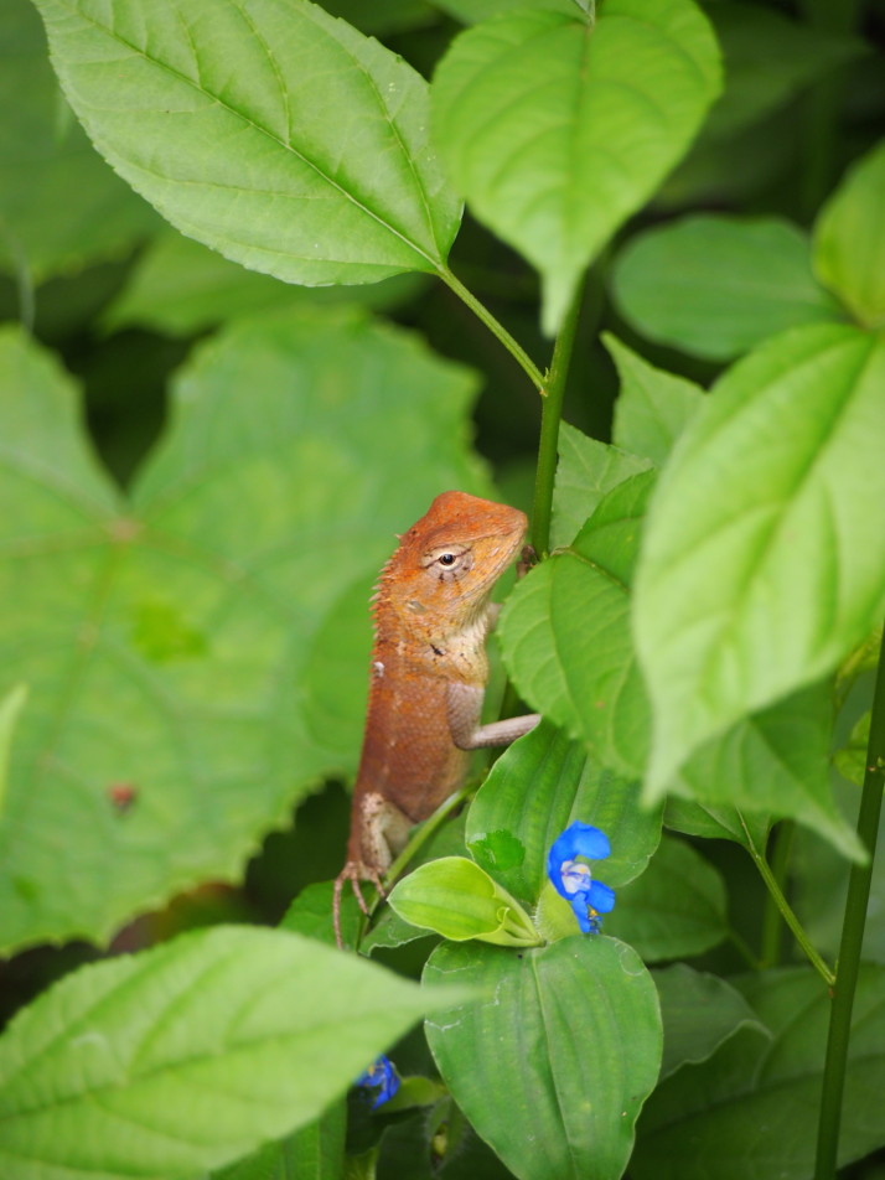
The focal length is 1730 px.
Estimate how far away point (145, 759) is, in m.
0.529
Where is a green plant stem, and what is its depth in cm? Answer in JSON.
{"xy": [552, 429], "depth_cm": 29.9}
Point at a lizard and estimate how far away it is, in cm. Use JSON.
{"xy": [427, 678], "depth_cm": 38.4}
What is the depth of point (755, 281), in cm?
47.7
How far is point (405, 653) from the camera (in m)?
0.390
